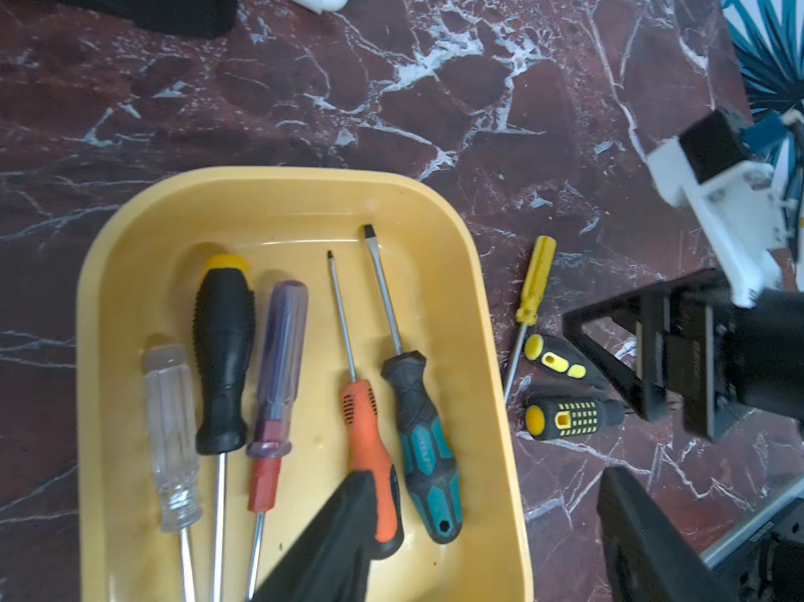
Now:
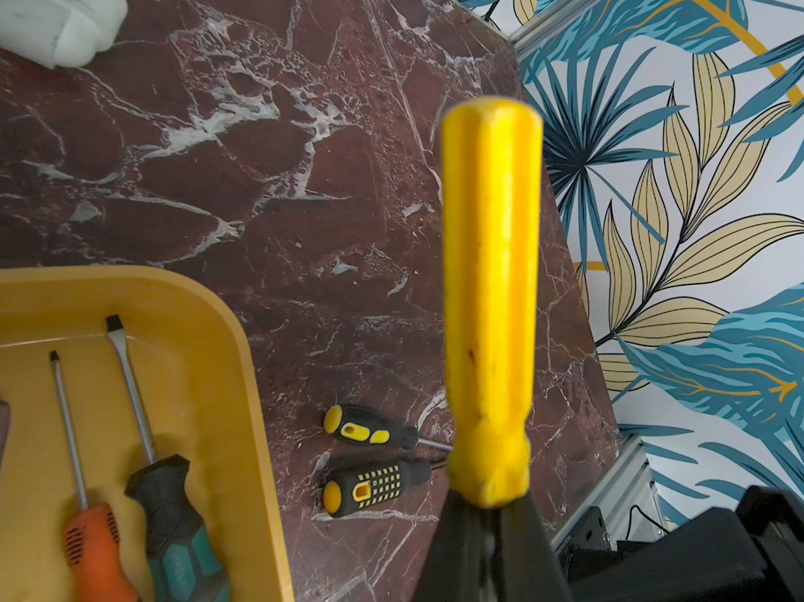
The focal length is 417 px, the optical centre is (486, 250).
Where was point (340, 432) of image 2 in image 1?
[541, 360]
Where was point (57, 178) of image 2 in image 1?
[326, 108]
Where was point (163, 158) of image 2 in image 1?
[395, 92]
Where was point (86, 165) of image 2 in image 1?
[343, 98]
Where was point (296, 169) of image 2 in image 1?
[498, 103]
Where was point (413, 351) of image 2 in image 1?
[605, 293]
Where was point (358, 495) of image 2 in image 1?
[560, 423]
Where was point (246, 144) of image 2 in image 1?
[456, 79]
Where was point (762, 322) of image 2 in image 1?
out of view
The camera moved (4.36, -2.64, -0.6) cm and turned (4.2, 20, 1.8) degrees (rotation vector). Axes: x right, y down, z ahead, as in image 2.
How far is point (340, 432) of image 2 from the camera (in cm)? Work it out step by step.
Match in image 1: (541, 360)
Lens distortion: small, but non-square pixels can throw off triangulation
Estimated depth ≈ 29.6 cm
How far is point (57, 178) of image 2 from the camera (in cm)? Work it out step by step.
Match in image 1: (326, 108)
Lens distortion: small, but non-square pixels can throw off triangulation
Estimated depth ≈ 23.2 cm
